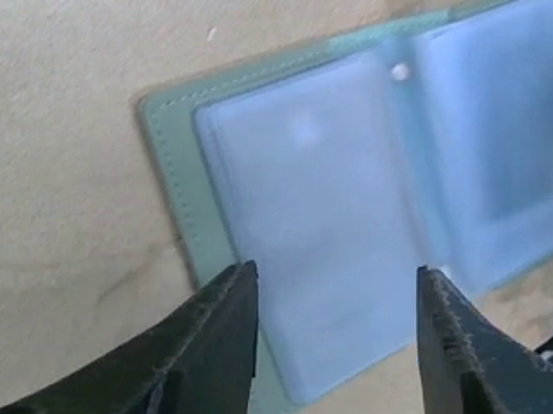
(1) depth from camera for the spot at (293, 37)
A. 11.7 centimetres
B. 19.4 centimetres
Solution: B
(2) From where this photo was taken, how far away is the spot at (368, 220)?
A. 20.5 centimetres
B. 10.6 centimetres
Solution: A
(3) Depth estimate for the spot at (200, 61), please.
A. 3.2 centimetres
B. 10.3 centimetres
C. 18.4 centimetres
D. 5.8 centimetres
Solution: C
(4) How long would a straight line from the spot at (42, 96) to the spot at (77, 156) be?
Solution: 1.7 centimetres.
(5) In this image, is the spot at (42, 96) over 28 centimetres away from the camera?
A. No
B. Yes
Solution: A
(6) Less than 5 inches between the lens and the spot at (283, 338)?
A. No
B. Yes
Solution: A
